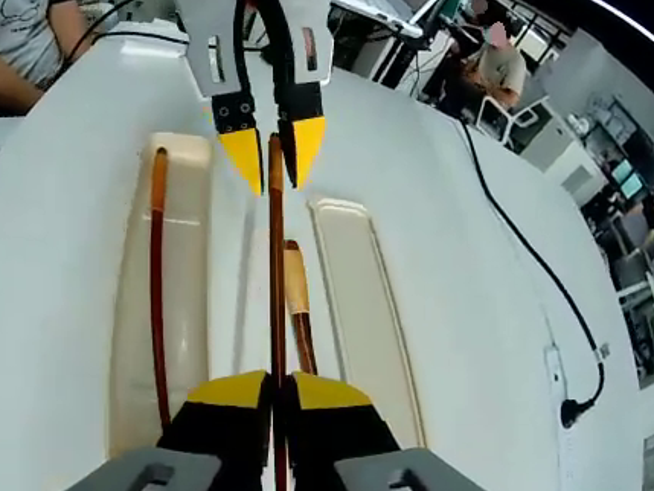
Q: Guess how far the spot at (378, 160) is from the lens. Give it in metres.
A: 0.35 m
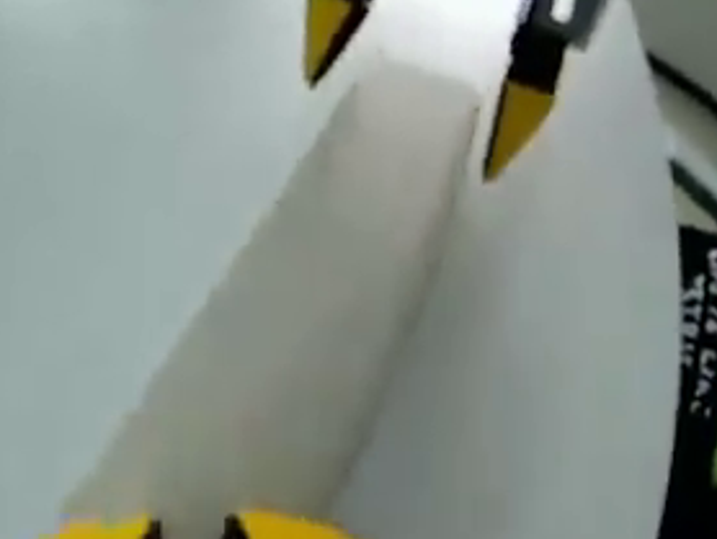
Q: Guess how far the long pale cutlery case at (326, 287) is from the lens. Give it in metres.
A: 0.15 m
